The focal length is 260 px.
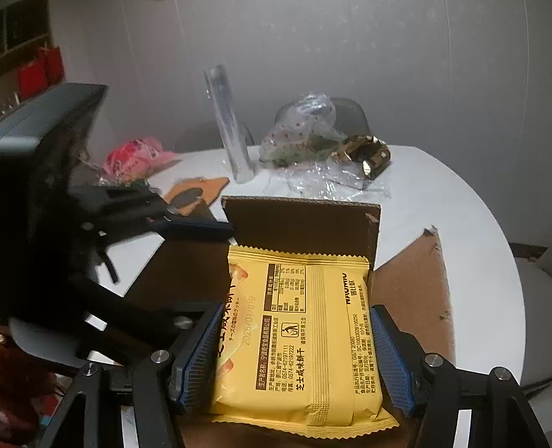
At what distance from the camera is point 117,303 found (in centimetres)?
10.1

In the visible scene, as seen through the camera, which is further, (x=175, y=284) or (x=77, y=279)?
(x=175, y=284)

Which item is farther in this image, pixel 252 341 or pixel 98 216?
pixel 98 216

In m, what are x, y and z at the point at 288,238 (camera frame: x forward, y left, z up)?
(0.219, -0.011, -0.012)

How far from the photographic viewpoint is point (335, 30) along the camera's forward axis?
816mm

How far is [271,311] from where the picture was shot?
0.11 metres

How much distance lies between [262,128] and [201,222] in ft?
3.78

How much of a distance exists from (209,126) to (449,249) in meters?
1.02

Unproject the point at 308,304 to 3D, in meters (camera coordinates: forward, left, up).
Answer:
(0.114, -0.015, -0.037)

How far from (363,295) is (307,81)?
1.11 metres

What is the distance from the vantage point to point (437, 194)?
1.513ft

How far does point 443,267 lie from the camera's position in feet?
0.44

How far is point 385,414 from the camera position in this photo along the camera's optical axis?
7.4cm

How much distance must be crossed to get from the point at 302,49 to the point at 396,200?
0.85 metres

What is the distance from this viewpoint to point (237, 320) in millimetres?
107

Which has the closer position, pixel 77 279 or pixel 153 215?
pixel 77 279

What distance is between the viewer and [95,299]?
0.313ft

